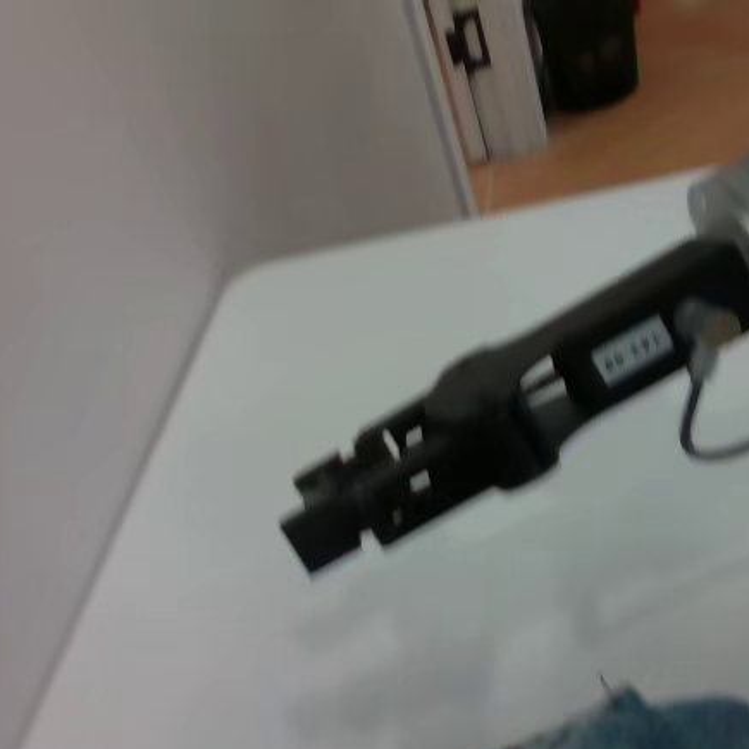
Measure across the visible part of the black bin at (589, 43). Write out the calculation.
Real size: about 20.2 cm
Edges: (544, 56), (637, 51)
Apparent size = sqrt((637 - 544)^2 + (56 - 51)^2) = 93 px
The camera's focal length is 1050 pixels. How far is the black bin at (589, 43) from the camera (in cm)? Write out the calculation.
Distance = focal length * real size / apparent size = 1050 * 20.2 / 93 = 228.1 cm
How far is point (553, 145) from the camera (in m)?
2.330
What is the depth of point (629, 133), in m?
2.254
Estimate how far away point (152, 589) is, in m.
0.494
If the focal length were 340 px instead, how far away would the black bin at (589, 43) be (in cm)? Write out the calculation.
Distance = focal length * real size / apparent size = 340 * 20.2 / 93 = 73.8 cm
